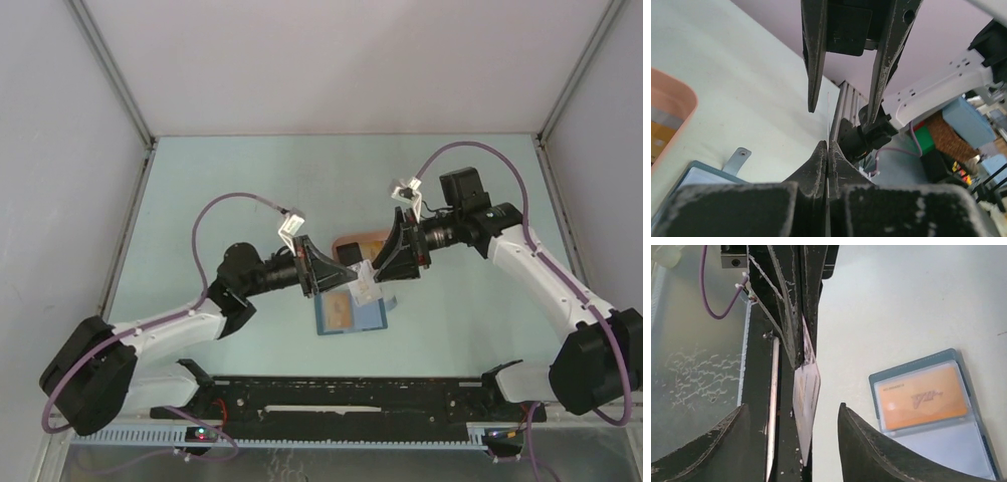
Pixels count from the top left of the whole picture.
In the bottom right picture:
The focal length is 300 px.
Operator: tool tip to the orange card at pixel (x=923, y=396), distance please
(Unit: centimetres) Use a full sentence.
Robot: The gap between the jaw tips and the orange card at pixel (x=923, y=396) is about 23.2 cm.
